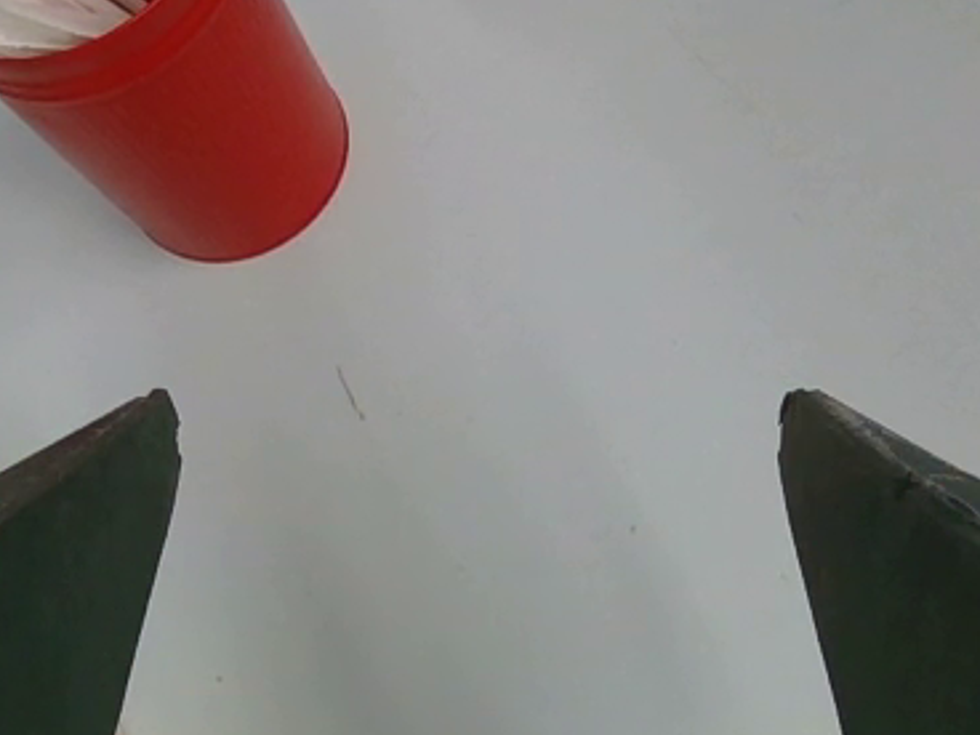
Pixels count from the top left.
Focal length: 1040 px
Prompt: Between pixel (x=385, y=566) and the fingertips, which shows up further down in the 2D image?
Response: pixel (x=385, y=566)

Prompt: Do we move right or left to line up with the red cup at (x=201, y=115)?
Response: left

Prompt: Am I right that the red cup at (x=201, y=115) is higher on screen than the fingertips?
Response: yes

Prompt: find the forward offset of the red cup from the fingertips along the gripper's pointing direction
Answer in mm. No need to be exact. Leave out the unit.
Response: 198

